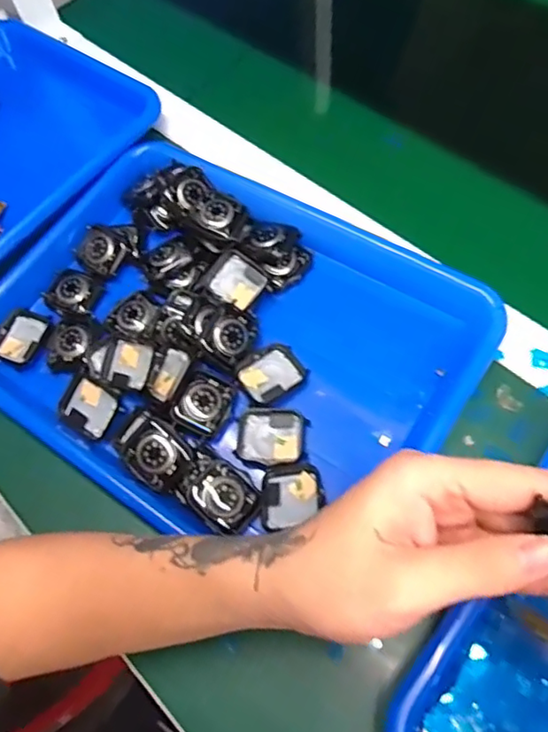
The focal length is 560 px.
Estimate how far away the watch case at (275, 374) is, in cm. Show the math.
Edges: (245, 393), (294, 355)
True span ≈ 4.3 cm
Apparent span = √((294 − 245)² + (393 − 355)²) = 62 px
Depth = focal length × true span ÷ apparent span = 560 × 4.3 ÷ 62 = 38.8 cm
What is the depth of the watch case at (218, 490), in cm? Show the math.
Edges: (187, 473), (252, 518)
True span ≈ 4.9 cm
Apparent span = √((252 − 187)² + (518 − 473)²) = 79 px
Depth = focal length × true span ÷ apparent span = 560 × 4.9 ÷ 79 = 34.7 cm
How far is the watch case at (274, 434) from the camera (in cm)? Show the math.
Edges: (236, 438), (304, 437)
True span ≈ 4.4 cm
Apparent span = √((304 − 236)² + (438 − 437)²) = 68 px
Depth = focal length × true span ÷ apparent span = 560 × 4.4 ÷ 68 = 36.2 cm
